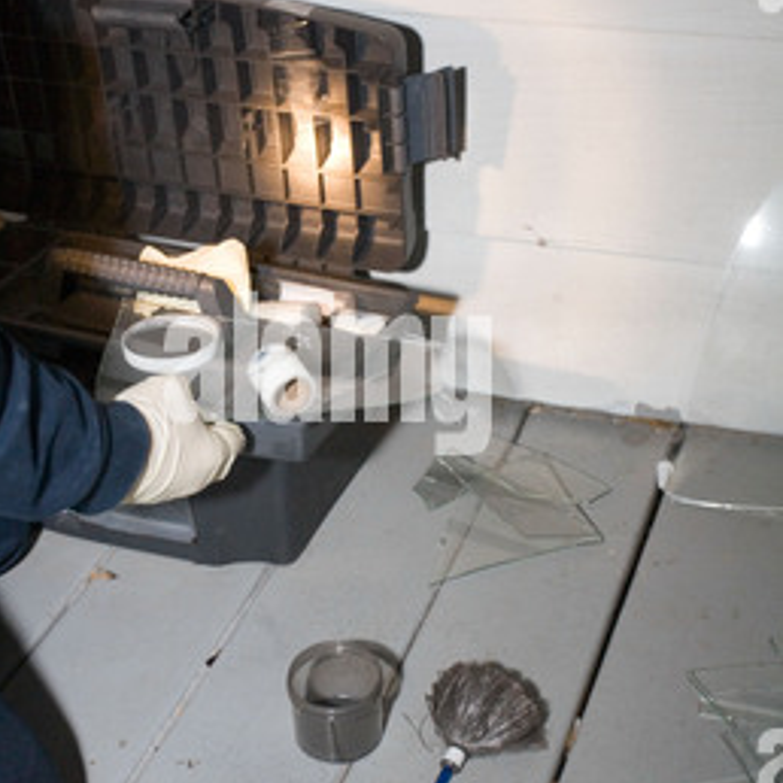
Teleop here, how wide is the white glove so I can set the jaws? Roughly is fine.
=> 0.1 metres.
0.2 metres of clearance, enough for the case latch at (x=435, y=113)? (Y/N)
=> Y.
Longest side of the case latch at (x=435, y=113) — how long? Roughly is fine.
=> 0.1 metres.
